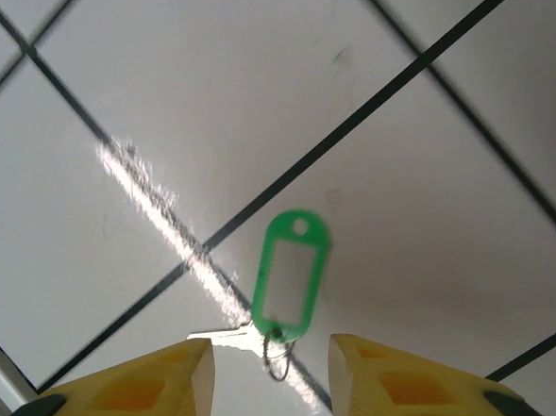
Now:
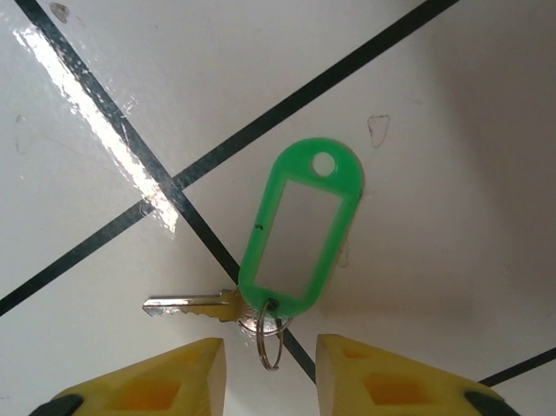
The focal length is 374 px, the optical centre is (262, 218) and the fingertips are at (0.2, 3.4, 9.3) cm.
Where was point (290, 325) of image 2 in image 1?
[294, 348]
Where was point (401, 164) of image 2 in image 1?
[353, 221]
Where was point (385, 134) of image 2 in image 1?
[338, 202]
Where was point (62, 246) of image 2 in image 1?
[130, 299]
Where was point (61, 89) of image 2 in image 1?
[131, 195]
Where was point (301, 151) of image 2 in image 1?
[284, 219]
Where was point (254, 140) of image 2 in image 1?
[252, 214]
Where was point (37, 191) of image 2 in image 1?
[115, 262]
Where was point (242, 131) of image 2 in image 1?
[243, 210]
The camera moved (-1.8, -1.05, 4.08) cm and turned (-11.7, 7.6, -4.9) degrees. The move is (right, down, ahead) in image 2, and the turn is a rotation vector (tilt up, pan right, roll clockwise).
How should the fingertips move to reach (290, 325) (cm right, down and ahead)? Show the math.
Match in image 1: (294, 348)
Lens distortion: small
With the camera's turn undone = (294, 348) rotated by (11.7, -7.6, 4.9) degrees = (236, 267)
Disparity in y = 267 − 325 = -58 px
Pixels from centre = 267 − 218 = 49 px
Depth = (focal length × move down − pixels from centre × move ahead) / disparity = (374 × (-1.05) − 49 × 4.08) / (-58) = (-392.7 − 199.92) / (-58) = -592.62 / (-58) = 10.2 cm
Right of the camera = (x − centre x) × depth / focal length = (290 − 262) × 10.2 / 374 = 0.8 cm
Down from the camera = (y − centre y) × depth / focal length = (325 − 218) × 10.2 / 374 = 2.9 cm
From the fingertips = (right, down, depth) − fingertips = (0.8, 2.9, 10.2) − (0.2, 3.4, 9.3) = (0.6, -0.5, 0.9) cm
Between the fingers? maybe
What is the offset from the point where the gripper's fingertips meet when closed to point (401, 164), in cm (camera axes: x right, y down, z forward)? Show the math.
Match in image 1: (353, 221)
Lens distortion: small
With the camera's turn undone = (353, 221) rotated by (11.7, -7.6, 4.9) degrees = (305, 150)
Disparity in x = 305 − 401 = -96 px
Pixels from centre = 305 − 262 = 43 px
Depth = (focal length × move right − pixels from centre × move ahead) / disparity = (374 × (-1.8) − 43 × 4.08) / (-96) = (-673.2 − 175.44) / (-96) = -848.64 / (-96) = 8.8 cm
Right of the camera = (x − centre x) × depth / focal length = (401 − 262) × 8.8 / 374 = 3.3 cm
Down from the camera = (y − centre y) × depth / focal length = (164 − 218) × 8.8 / 374 = -1.3 cm
From the fingertips = (right, down, depth) − fingertips = (3.3, -1.3, 8.8) − (0.2, 3.4, 9.3) = (3.1, -4.7, -0.5) cm
Between the fingers? no
